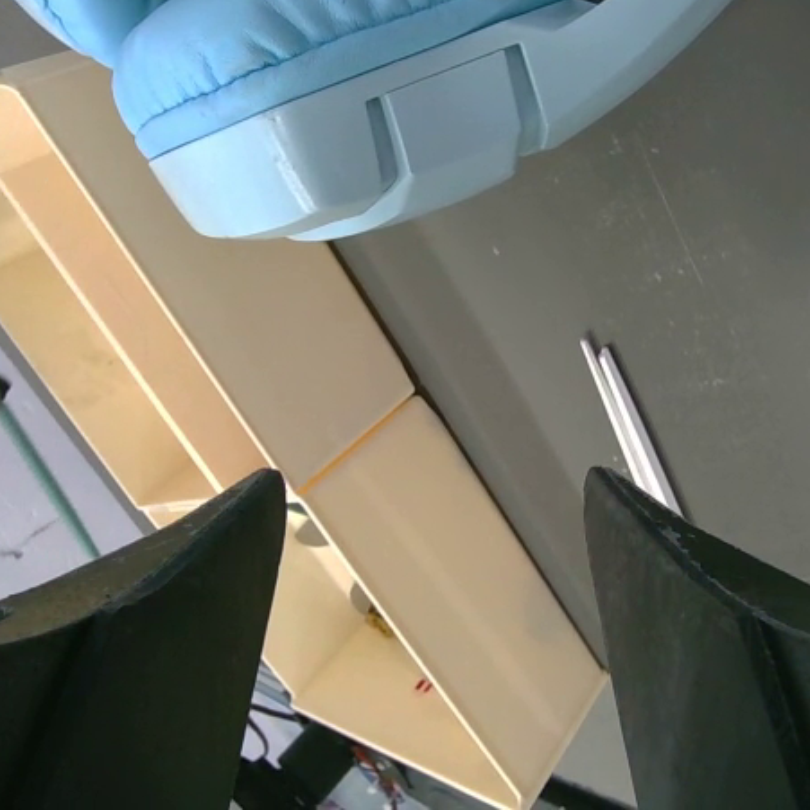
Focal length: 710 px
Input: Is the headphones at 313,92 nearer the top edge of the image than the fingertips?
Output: Yes.
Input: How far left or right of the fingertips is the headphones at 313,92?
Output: 1.9 centimetres to the left.
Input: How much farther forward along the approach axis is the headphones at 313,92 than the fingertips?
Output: 3.1 centimetres.
